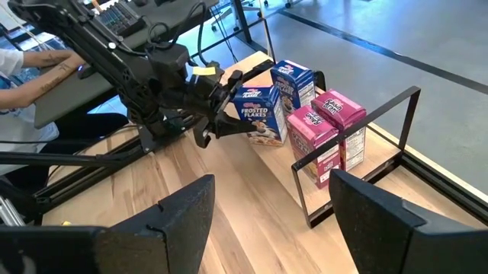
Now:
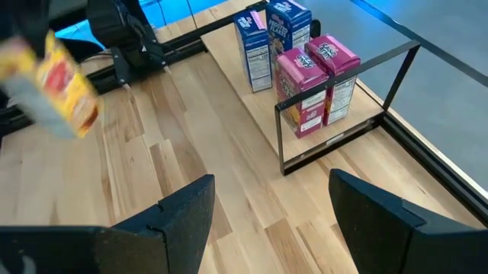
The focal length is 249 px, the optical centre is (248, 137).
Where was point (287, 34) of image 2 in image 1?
[293, 92]
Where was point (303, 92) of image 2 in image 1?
[316, 149]
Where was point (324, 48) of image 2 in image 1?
[329, 103]
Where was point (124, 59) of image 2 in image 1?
[148, 129]
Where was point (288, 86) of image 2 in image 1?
[301, 142]
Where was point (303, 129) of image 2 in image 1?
[322, 180]
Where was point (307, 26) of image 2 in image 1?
[311, 82]
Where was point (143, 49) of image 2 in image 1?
[164, 118]
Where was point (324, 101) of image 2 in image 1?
[338, 151]
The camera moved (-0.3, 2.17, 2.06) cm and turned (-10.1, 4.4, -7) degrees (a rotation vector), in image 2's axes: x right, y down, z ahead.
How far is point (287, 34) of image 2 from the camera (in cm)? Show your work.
Same point in image 1: (293, 92)
Lens distortion: small
Corrected for the turn = (293, 92) rotated by (10.1, -4.4, 7) degrees = (283, 51)
Parallax in y = 51 − 34 = 17 px
Pixels from centre = 51 − 137 = -86 px
Depth = (focal length × move down − pixels from centre × move ahead) / parallax = (249 × 2.17 − (-86) × 2.06) / 17 = (540.33 − (-177.16)) / 17 = 717.49 / 17 = 42.2 cm
